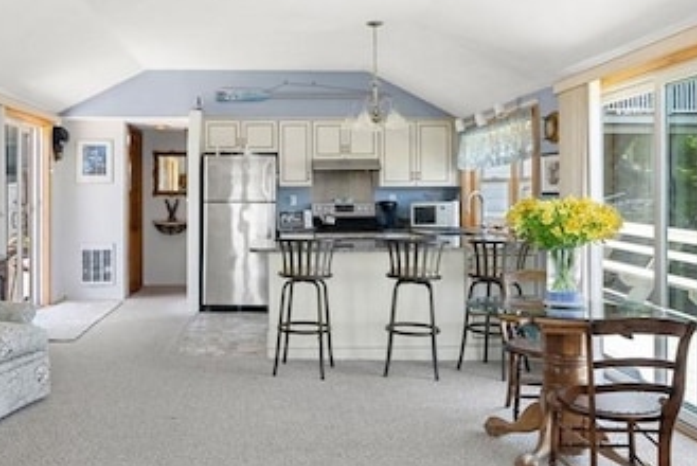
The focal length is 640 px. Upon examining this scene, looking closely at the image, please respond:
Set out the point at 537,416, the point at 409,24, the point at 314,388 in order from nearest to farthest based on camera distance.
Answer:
the point at 537,416, the point at 314,388, the point at 409,24

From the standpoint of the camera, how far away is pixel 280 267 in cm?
494

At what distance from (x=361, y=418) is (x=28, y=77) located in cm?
419

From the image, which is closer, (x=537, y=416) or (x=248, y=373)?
(x=537, y=416)

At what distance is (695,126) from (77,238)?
6271mm

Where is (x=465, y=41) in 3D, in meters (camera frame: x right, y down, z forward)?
(0.91, -1.54, 5.17)

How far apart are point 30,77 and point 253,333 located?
307 cm

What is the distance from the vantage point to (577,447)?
10.4 ft

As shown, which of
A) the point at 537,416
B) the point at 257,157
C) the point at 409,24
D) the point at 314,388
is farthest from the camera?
the point at 257,157

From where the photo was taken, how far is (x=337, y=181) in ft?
24.4

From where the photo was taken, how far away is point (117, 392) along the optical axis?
4072 mm

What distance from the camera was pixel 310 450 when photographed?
329 cm

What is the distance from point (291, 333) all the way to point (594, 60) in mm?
2785

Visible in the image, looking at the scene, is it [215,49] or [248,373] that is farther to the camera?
[215,49]

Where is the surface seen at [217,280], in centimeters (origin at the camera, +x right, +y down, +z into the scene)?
(-145, 51, 696)

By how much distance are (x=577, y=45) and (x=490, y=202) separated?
2663 millimetres

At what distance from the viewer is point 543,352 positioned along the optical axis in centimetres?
310

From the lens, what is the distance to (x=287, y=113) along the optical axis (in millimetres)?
7275

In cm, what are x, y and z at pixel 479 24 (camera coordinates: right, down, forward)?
(93, -150, 465)

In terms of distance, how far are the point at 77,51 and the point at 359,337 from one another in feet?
11.4

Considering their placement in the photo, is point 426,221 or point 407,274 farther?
point 426,221

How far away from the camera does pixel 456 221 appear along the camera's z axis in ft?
23.8

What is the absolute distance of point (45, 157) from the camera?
266 inches
